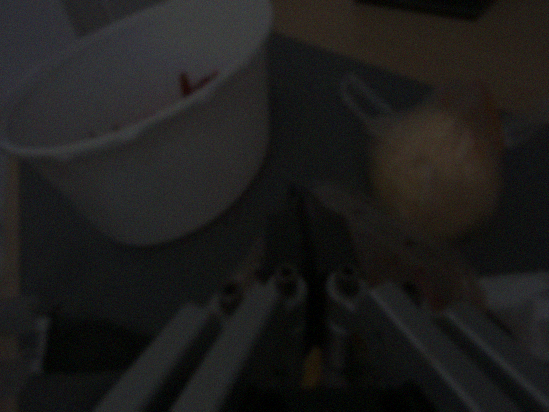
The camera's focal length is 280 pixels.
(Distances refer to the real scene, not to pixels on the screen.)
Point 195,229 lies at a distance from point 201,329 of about 6.6 inches.
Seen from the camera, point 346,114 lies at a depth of 11.6 inches.
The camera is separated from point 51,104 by 10.5 inches.
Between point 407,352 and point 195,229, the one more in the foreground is point 407,352.
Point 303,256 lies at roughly 4.1 inches from the camera.
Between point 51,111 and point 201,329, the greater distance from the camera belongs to point 51,111.
